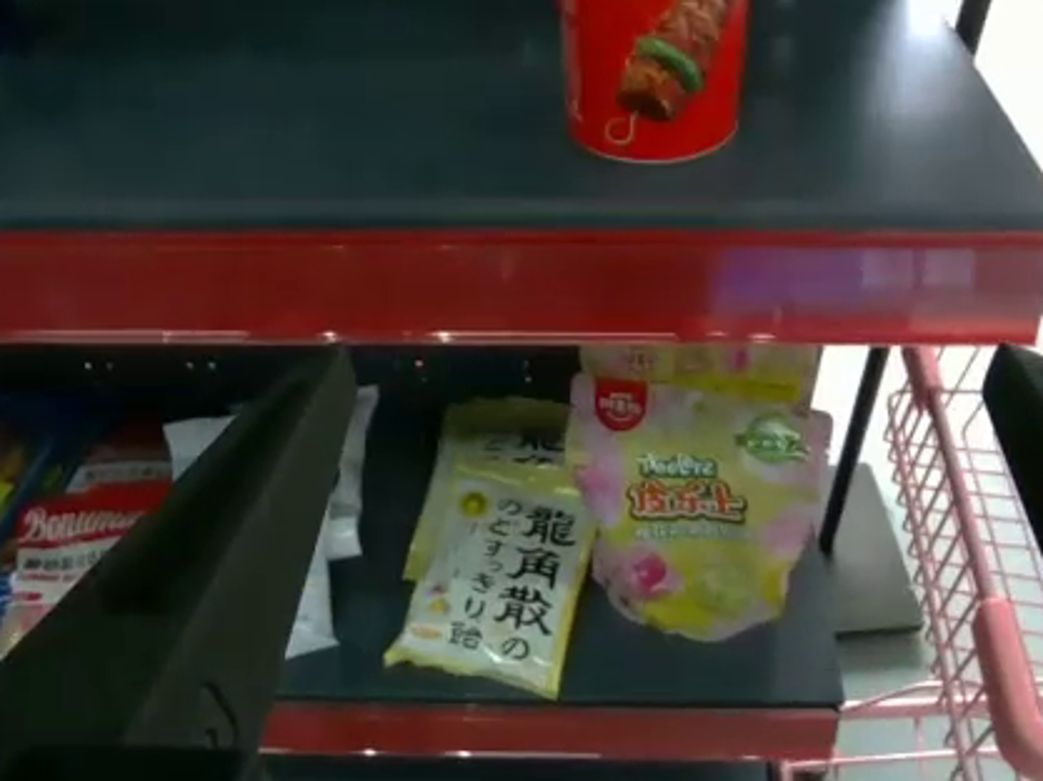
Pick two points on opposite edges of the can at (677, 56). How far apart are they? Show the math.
Real size ~ 6.3 cm
Edge pixels: (564, 56), (744, 56)
Size in the image = 744 - 564 = 180 px
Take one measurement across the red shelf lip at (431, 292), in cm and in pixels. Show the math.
Real size ~ 3.9 cm
Edge pixels: (431, 231), (431, 341)
Size in the image = 341 - 231 = 110 px
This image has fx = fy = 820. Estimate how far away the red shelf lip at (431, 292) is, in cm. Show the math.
Depth = focal length * real size / size in the image = 820 * 3.9 / 110 = 29.1 cm
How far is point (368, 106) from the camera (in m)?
0.35
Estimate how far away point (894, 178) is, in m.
0.29
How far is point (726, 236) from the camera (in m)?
0.28
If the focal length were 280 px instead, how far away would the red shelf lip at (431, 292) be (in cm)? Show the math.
Depth = focal length * real size / size in the image = 280 * 3.9 / 110 = 9.9 cm
